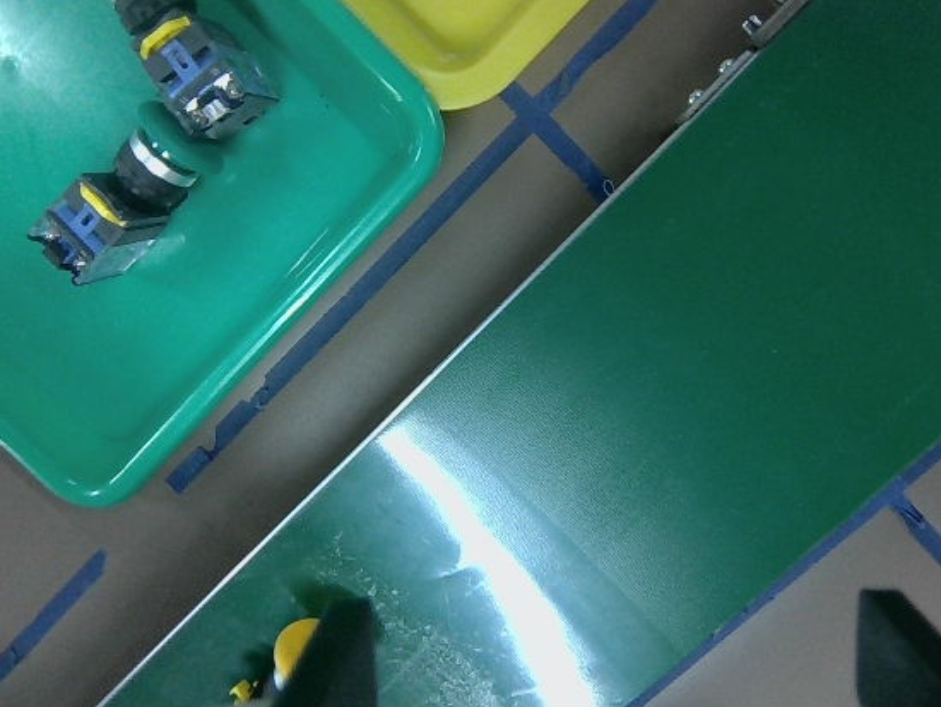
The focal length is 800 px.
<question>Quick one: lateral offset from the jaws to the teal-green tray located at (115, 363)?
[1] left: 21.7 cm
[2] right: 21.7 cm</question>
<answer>1</answer>
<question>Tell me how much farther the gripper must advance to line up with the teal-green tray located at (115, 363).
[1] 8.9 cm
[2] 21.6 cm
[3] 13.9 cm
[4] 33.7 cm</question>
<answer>2</answer>
